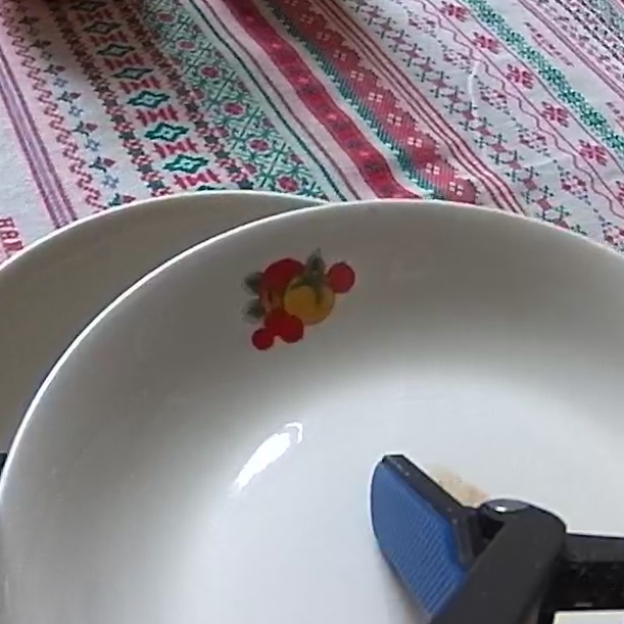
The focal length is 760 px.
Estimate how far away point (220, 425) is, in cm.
16.0
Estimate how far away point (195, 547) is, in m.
0.147
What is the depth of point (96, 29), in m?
0.308
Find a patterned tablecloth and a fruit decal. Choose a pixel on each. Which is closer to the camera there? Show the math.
Patterned tablecloth: pixel (211, 93), depth ≈ 29.2 cm
Fruit decal: pixel (307, 301), depth ≈ 17.3 cm
Depths: 17.3 < 29.2
Answer: fruit decal
